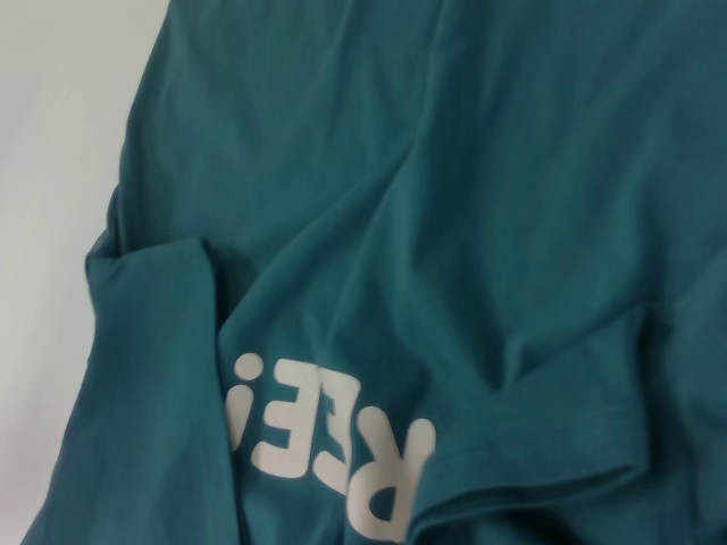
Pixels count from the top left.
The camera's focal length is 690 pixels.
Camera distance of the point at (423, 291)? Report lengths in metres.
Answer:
0.287 metres.
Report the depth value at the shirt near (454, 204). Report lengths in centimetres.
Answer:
29.6 centimetres.
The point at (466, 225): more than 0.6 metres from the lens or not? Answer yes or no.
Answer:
No.
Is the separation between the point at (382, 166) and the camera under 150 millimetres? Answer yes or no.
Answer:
No.
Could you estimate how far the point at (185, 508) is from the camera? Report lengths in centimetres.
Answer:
33.2 centimetres.
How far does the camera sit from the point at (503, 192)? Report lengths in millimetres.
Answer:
290 millimetres.
